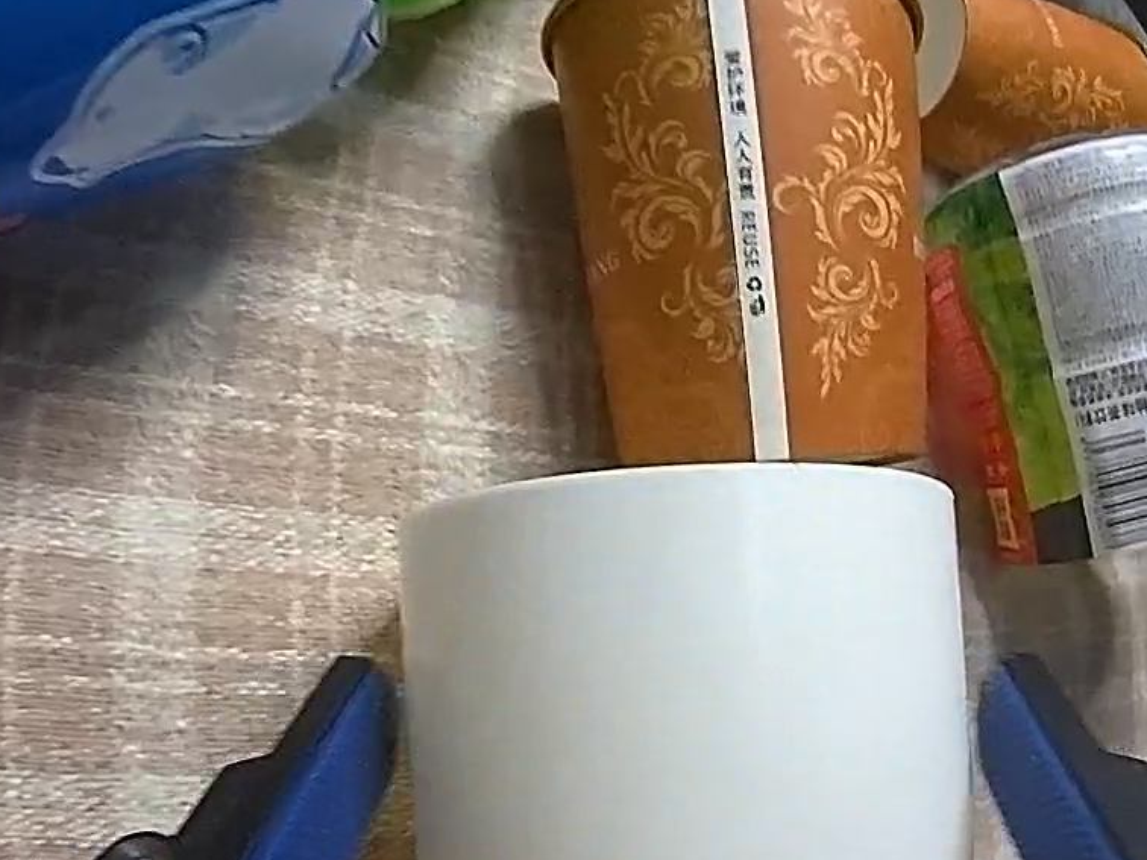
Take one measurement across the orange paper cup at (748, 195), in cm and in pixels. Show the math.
Real size ≈ 5.5 cm
Edges: (575, 199), (918, 192)
Size in the image = √((918 − 575)² + (199 − 192)²) = 343 px
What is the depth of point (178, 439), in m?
0.118
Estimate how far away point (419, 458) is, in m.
0.143
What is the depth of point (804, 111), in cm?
13.4
